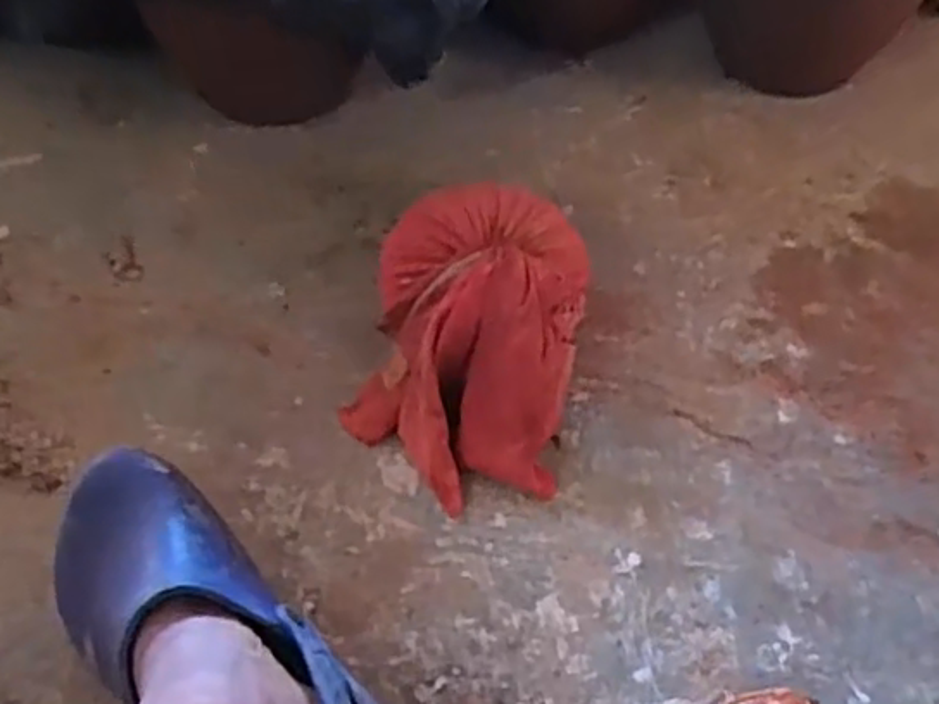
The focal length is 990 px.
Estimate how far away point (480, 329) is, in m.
0.69
